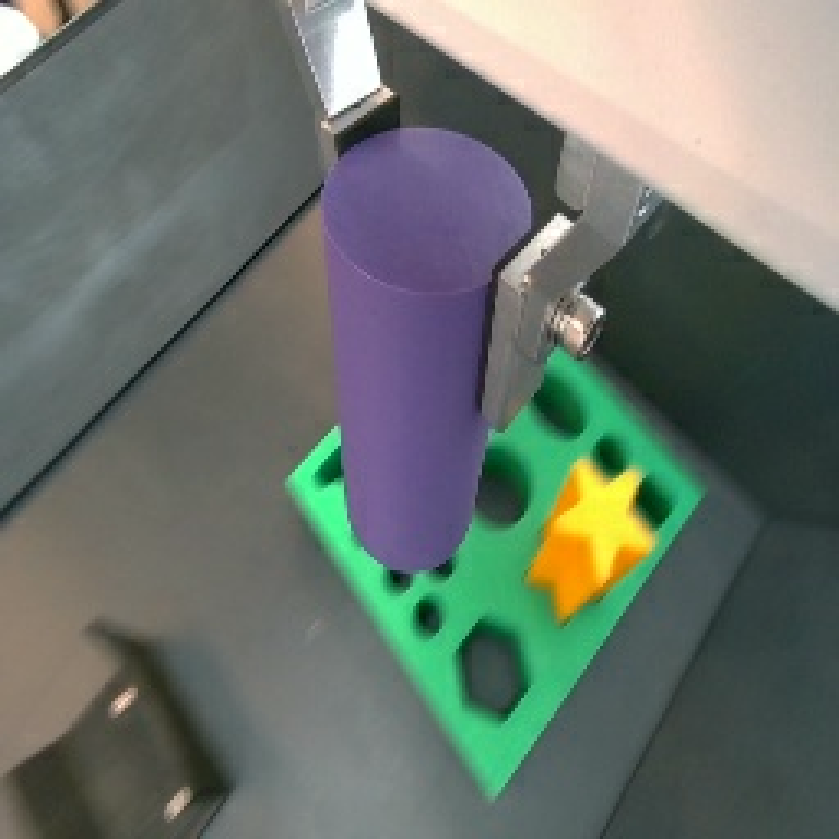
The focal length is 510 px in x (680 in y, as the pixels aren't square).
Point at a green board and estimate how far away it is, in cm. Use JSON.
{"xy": [460, 624], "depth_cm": 36.6}
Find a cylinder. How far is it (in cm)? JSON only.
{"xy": [417, 224], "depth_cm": 11.6}
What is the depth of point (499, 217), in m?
0.12
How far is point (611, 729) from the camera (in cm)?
38.3
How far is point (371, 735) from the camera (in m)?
0.39
